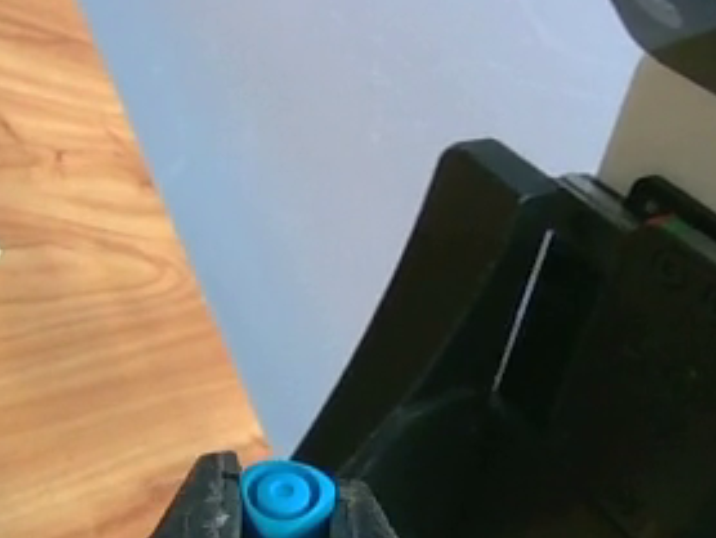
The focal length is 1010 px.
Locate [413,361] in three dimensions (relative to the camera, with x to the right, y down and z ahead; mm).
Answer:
(9, 16, 173)

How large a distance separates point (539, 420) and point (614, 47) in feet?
1.497

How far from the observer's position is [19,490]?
35.4cm

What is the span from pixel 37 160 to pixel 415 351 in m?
0.351

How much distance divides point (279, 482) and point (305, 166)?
1.709 ft

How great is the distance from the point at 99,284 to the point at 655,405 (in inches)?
14.23

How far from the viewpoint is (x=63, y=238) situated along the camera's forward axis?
1.532 feet

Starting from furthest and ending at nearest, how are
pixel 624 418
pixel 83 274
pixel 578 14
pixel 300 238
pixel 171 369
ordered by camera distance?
pixel 300 238, pixel 578 14, pixel 171 369, pixel 83 274, pixel 624 418

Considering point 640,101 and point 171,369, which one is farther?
point 171,369

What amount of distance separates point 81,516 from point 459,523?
0.743ft

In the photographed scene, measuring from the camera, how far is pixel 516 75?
24.05 inches

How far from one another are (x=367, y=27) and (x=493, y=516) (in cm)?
47.8

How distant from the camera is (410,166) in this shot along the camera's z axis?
0.626 metres

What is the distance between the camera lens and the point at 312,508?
126 mm

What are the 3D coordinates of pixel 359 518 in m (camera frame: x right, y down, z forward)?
(0.000, 0.030, 0.120)

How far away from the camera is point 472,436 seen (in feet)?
0.616

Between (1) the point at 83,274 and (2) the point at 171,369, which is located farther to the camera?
(2) the point at 171,369

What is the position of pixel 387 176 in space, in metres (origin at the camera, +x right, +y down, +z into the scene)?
(0.017, -0.056, 0.629)

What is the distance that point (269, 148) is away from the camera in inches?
25.43

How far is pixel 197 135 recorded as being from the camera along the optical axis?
65.5 cm

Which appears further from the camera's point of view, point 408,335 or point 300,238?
point 300,238

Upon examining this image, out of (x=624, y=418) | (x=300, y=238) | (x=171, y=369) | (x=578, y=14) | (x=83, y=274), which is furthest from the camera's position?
(x=300, y=238)

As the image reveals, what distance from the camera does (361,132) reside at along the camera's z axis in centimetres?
63.2
